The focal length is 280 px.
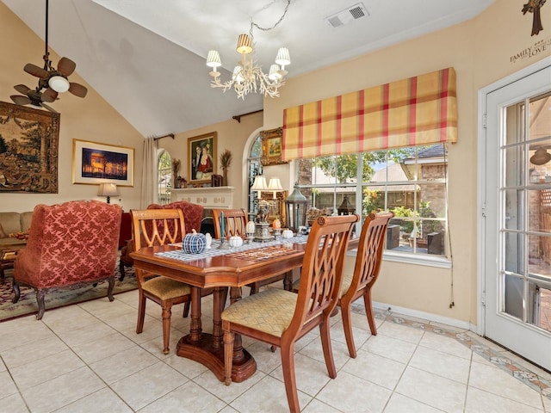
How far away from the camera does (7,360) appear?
195 centimetres

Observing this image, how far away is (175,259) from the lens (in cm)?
165

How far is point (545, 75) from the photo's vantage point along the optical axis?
1891 mm

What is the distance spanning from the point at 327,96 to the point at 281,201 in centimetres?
144

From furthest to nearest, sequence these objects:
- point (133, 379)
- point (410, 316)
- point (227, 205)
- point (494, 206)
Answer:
1. point (227, 205)
2. point (410, 316)
3. point (494, 206)
4. point (133, 379)

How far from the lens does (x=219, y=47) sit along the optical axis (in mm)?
3299

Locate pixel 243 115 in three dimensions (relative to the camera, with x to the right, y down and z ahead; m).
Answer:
(-0.59, -1.67, 5.23)

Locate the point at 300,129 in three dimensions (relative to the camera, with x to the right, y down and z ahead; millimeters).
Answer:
(318, -965, 3562)

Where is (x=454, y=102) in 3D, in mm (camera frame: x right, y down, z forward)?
(1609, -934, 2561)

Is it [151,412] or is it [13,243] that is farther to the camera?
[13,243]

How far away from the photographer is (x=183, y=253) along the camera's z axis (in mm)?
1845

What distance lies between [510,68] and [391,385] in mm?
2424

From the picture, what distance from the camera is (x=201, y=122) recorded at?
6.01 metres

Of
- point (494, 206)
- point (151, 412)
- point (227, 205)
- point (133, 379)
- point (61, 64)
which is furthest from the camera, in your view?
point (227, 205)

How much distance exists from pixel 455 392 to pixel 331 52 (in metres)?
3.27

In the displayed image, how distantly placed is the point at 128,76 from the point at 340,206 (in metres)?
5.14

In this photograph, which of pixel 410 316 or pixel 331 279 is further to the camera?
pixel 410 316

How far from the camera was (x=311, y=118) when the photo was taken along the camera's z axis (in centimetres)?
347

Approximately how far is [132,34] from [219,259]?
15.8 ft

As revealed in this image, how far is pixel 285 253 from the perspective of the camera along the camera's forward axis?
6.10 feet

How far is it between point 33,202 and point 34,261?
3.98 m

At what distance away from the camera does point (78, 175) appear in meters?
6.26

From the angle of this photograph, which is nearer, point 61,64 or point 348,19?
point 348,19
